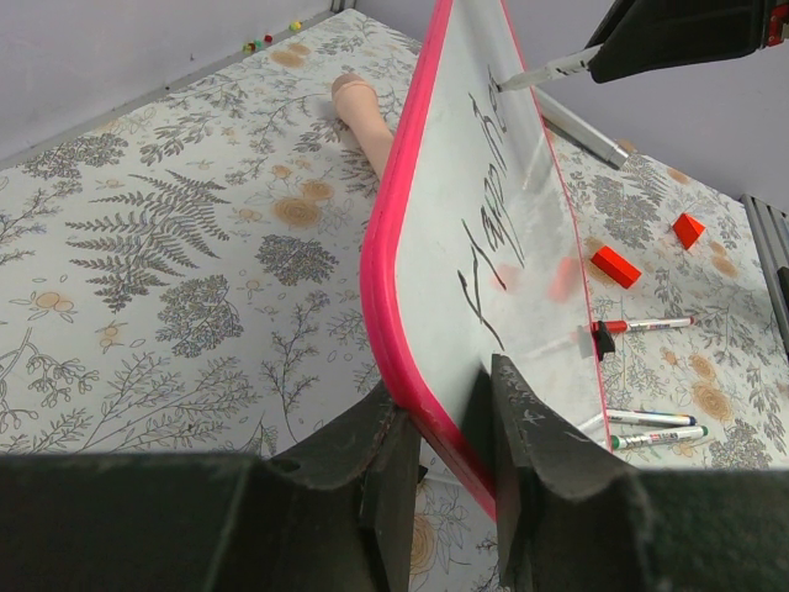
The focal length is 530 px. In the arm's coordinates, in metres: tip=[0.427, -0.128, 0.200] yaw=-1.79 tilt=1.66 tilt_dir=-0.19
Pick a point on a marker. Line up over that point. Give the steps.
Marker: pixel (546, 72)
Spot straight below the gripper: (453, 368)
Gap right in the picture ≈ 0.047 m
Gap up in the picture ≈ 0.205 m
Picture right, in the arm's axes = (cos(yaw), sin(yaw)) = (cos(-1.79), sin(-1.79)) = (-0.217, -0.976)
Picture up, in the arm's axes = (-sin(yaw), cos(yaw)) = (0.976, -0.217)
Move = gap right × picture right + gap up × picture up = 0.047 × (-0.217, -0.976) + 0.205 × (0.976, -0.217) = (0.190, -0.090) m
Goal = tip + move = (0.427, -0.128) + (0.190, -0.090) = (0.617, -0.218) m
Length of the move = √(0.190² + (-0.090)²) = 0.210 m
Lined up before moving (within 0.02 m)? 0.210 ≥ 0.02, so no
